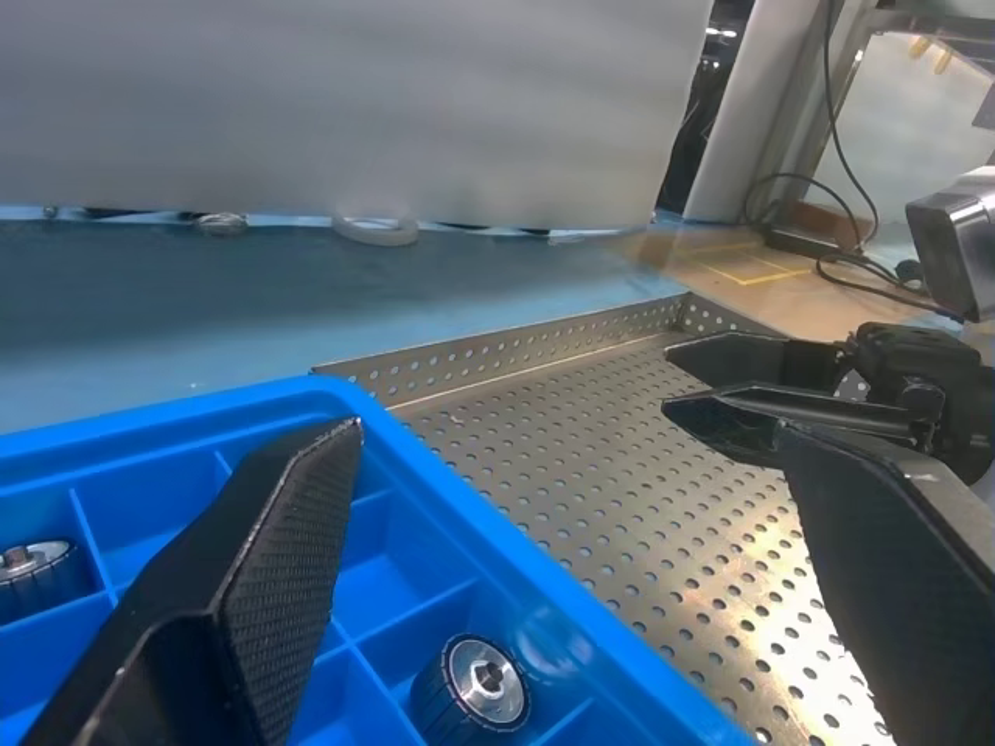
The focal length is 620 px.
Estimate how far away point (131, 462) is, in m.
0.228
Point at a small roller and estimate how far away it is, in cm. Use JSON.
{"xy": [468, 695], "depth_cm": 19.1}
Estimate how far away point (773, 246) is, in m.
1.017
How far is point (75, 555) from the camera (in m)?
0.208
